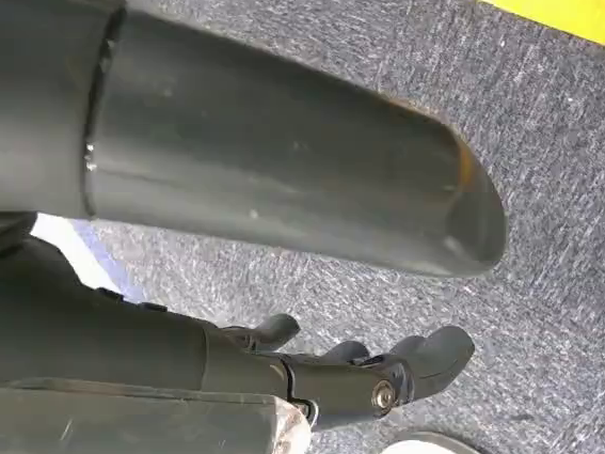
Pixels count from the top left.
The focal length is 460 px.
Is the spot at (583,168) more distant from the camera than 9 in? Yes
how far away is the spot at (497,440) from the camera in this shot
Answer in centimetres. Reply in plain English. Relative to the camera, the spot at (497,440) sits at a depth of 62.1 cm.
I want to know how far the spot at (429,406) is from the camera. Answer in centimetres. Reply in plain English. Seen from the camera, the spot at (429,406) lies at a depth of 69.9 cm.
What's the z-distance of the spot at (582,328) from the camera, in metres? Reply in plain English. The camera sees the spot at (582,328) at a depth of 0.508 m.
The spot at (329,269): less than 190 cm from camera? Yes
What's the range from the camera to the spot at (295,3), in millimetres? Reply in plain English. The distance between the lens and the spot at (295,3) is 748 mm.
